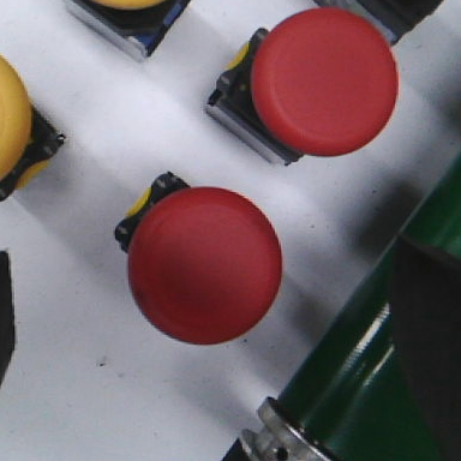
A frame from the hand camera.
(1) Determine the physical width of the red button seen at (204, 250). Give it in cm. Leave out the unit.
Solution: 3.7
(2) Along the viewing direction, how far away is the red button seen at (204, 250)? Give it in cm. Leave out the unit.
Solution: 14.2
